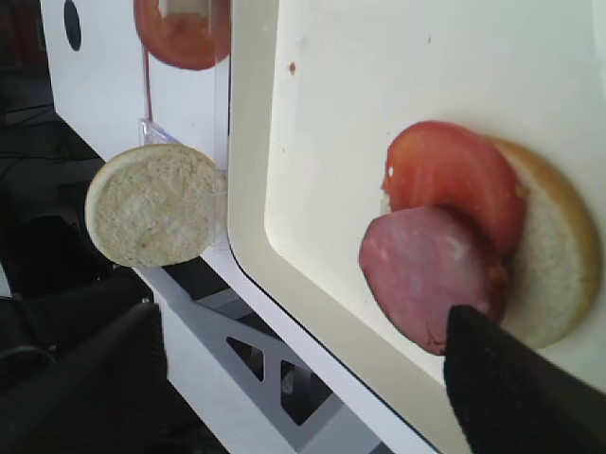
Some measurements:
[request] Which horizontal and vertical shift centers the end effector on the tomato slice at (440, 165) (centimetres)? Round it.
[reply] Right: 5 cm, up: 3 cm
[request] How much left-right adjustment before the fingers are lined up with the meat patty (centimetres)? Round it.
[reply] Right: 4 cm
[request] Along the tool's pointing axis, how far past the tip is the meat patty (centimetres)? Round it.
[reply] 5 cm
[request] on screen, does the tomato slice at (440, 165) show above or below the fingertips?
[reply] Above
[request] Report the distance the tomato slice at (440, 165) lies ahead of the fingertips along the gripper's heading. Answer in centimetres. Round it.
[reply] 6 cm
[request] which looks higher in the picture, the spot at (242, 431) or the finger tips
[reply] The finger tips
